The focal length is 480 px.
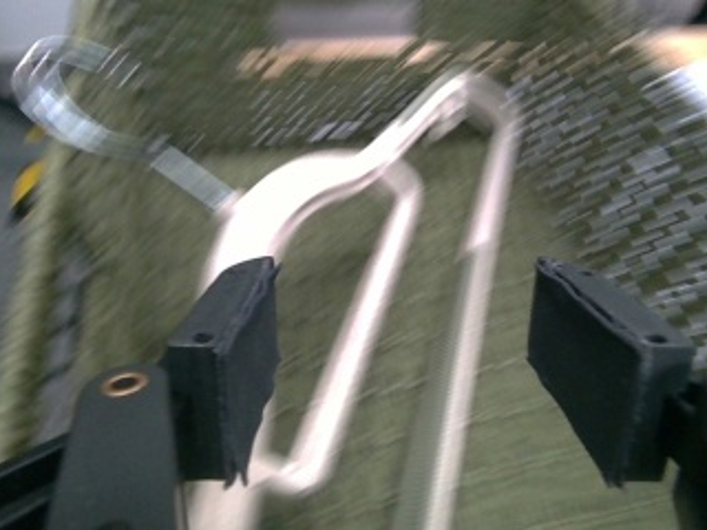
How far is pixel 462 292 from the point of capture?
269mm

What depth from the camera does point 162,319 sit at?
0.248 metres

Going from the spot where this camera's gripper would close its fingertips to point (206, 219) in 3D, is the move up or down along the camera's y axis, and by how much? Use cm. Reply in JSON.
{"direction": "up", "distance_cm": 3.5}

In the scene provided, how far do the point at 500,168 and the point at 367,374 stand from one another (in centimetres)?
17.4

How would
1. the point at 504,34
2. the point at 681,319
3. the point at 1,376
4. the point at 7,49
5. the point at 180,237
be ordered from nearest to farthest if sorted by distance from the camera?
the point at 1,376, the point at 681,319, the point at 180,237, the point at 504,34, the point at 7,49

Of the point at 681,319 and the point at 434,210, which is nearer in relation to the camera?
the point at 681,319

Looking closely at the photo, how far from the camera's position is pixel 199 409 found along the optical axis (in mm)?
71

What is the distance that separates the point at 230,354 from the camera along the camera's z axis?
0.236 ft

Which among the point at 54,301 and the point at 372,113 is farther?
the point at 372,113

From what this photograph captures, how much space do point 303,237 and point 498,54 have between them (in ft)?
0.576

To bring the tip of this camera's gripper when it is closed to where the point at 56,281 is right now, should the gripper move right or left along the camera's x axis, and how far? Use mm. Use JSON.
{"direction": "left", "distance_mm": 92}

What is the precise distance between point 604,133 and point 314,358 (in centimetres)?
19.5

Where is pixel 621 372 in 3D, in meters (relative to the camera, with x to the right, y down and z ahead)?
(0.041, 0.016, 0.073)

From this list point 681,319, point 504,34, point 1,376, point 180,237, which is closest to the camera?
point 1,376

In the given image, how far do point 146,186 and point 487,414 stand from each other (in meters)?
0.238

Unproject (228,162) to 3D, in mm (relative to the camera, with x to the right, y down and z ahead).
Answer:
(-83, -68, 319)

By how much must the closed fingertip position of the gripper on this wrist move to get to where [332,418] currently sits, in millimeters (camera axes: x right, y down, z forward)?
(-20, 64, 110)

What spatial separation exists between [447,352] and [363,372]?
0.045 m

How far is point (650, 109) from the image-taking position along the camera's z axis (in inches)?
8.85

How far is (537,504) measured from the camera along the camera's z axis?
208mm

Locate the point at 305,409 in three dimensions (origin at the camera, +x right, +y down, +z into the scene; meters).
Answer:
(-0.022, 0.068, 0.226)

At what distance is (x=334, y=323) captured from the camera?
254 mm

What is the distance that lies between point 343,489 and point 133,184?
19.1 centimetres

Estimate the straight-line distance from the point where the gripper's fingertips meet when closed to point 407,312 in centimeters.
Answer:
15.1

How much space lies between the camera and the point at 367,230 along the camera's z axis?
0.294 m

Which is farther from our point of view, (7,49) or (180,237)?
(7,49)

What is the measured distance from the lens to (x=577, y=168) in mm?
281
